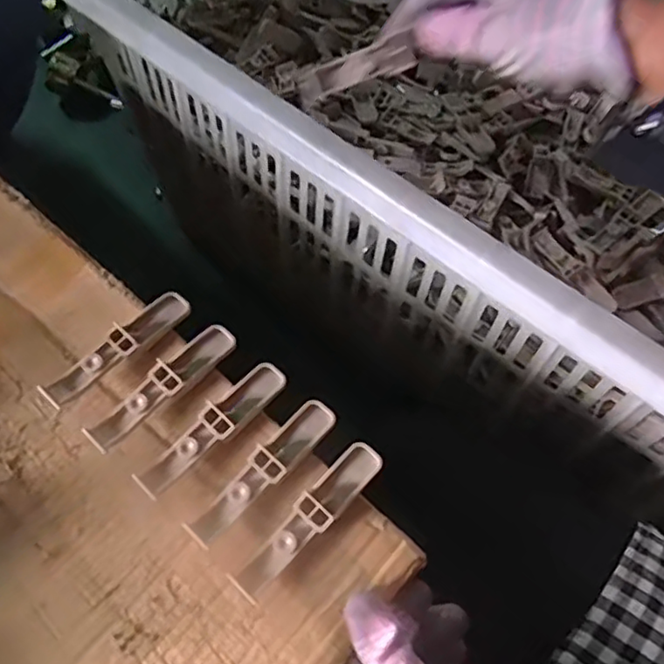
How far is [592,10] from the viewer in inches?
11.42

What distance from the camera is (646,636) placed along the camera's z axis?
35.4 centimetres

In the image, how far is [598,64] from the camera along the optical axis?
30.6 cm

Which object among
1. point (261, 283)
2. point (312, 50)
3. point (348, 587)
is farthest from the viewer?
point (261, 283)

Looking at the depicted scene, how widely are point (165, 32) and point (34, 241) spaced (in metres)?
0.183

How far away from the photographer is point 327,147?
43.2 centimetres

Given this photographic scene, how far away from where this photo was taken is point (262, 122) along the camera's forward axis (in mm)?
445

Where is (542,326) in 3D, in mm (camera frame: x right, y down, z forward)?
(128, -3, 385)

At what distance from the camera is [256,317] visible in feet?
2.633

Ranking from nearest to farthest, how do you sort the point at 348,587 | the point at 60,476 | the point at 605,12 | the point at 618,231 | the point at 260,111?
the point at 605,12 → the point at 348,587 → the point at 60,476 → the point at 260,111 → the point at 618,231

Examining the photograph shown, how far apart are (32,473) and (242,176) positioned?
0.323 metres

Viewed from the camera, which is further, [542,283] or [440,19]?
[542,283]

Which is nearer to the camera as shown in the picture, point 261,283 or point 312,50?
point 312,50

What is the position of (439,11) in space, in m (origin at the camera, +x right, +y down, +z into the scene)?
(0.058, -0.171, 0.337)

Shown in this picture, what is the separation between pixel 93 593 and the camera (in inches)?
13.13

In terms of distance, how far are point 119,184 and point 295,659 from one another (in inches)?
29.21

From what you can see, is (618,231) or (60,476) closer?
(60,476)

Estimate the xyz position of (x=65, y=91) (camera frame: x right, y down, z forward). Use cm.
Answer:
(-40.7, -36.8, 96.3)

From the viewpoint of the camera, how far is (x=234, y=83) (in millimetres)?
457

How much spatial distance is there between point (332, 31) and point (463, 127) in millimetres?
194

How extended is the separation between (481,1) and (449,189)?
28.3 centimetres

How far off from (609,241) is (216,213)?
401mm

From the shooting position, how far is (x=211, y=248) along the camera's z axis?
32.33 inches
